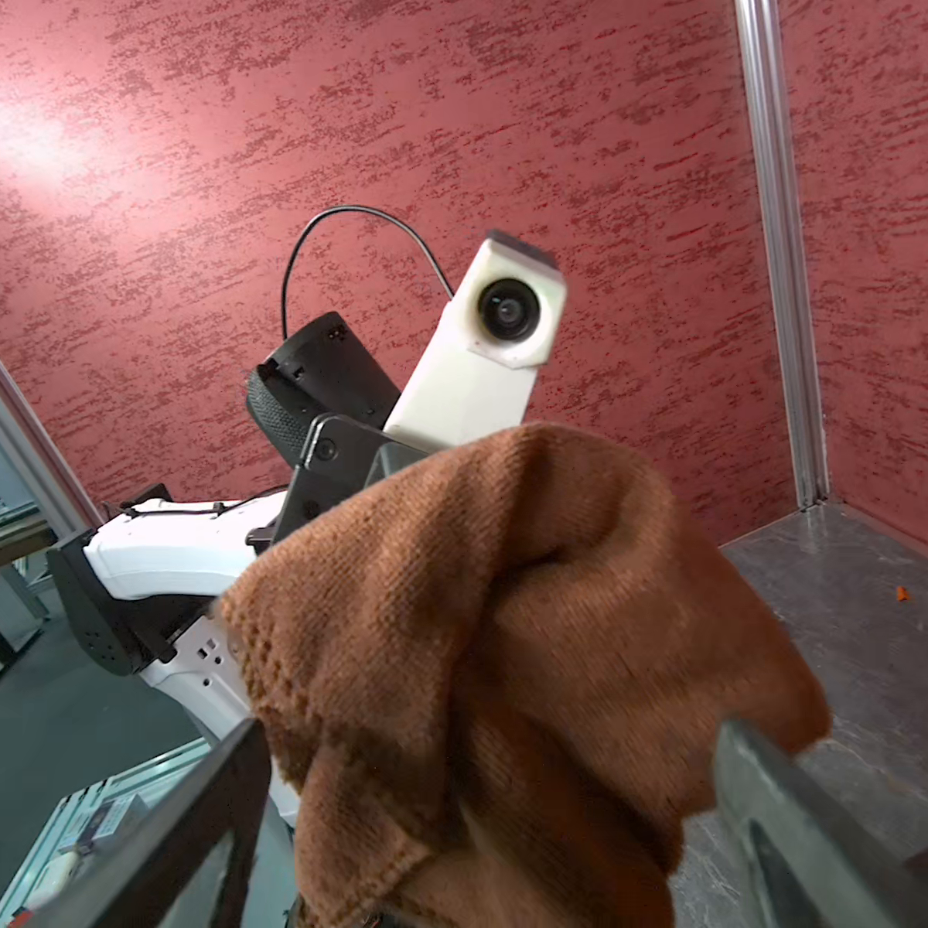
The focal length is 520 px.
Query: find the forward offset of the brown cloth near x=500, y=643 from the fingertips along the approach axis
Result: 1.6 centimetres.
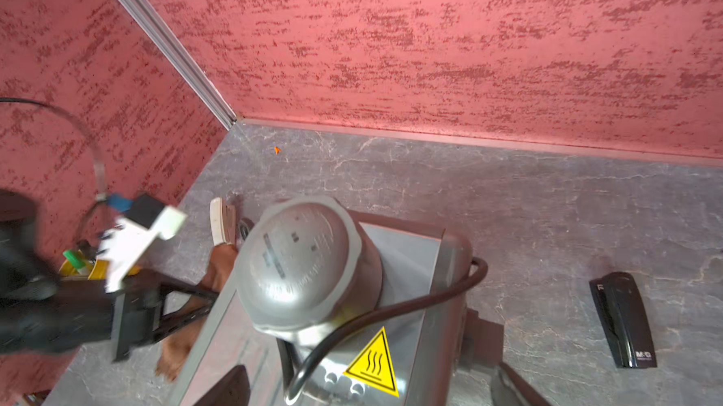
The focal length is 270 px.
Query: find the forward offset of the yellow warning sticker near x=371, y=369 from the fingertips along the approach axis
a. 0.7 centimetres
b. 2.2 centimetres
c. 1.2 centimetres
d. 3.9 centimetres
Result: d. 3.9 centimetres
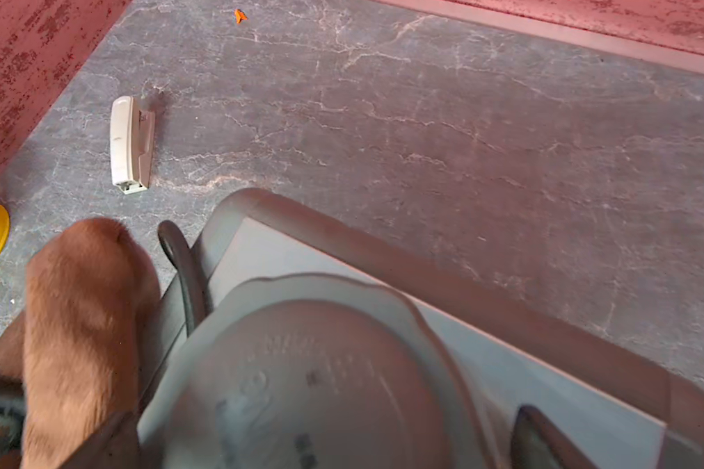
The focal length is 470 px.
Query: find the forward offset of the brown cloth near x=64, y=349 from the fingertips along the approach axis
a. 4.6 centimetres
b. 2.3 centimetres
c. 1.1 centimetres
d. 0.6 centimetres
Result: a. 4.6 centimetres
